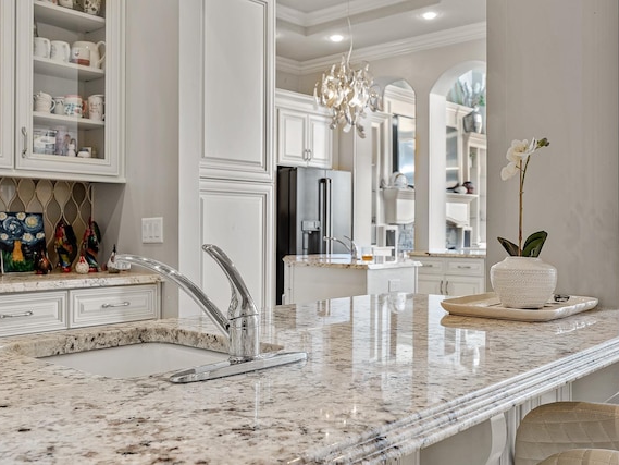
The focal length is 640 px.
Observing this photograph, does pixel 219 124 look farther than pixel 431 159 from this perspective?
No

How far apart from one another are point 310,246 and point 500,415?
4.95 m

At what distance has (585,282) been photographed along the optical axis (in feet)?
6.31

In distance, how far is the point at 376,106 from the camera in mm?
5148

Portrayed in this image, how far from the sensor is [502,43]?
6.98 feet

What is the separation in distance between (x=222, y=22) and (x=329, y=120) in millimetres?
3445

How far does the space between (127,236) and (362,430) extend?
2.58m

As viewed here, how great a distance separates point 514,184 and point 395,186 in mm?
4945

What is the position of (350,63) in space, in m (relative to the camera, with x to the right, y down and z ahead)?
(0.43, -1.75, 6.69)

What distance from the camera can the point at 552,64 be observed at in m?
2.02

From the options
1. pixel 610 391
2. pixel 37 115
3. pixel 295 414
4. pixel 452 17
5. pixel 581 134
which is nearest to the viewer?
pixel 295 414

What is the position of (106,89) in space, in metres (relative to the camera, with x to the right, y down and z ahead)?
(-0.96, -0.67, 3.04)

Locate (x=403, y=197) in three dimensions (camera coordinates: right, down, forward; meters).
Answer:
(1.04, -0.39, 7.13)

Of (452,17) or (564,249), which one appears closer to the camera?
(564,249)

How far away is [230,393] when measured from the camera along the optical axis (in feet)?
2.82

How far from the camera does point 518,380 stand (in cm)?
97

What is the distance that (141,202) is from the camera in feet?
9.94

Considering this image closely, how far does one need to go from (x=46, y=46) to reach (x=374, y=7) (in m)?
3.30

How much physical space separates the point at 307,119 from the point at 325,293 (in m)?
2.39

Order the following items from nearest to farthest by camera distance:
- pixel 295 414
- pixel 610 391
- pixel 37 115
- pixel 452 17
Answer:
pixel 295 414
pixel 610 391
pixel 37 115
pixel 452 17

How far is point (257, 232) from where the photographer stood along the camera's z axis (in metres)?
3.30

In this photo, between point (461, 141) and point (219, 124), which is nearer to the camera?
point (219, 124)

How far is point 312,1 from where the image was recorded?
5434 millimetres
